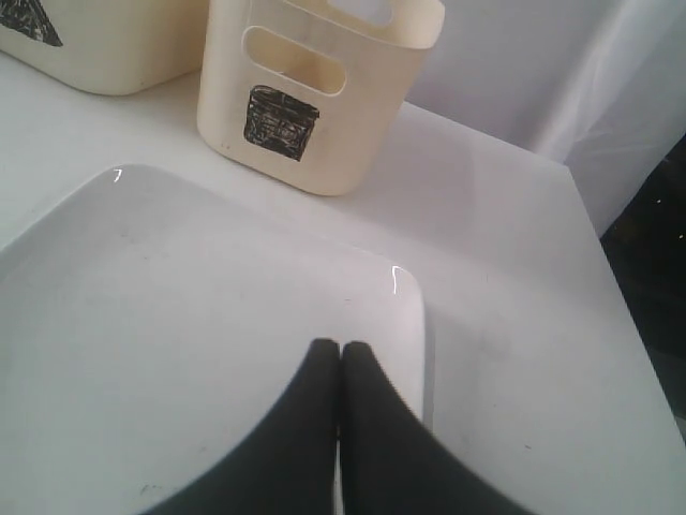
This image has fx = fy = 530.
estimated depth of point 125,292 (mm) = 323
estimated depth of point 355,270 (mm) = 408
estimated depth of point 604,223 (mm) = 819
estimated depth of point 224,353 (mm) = 313
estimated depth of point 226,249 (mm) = 381
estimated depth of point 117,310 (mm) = 311
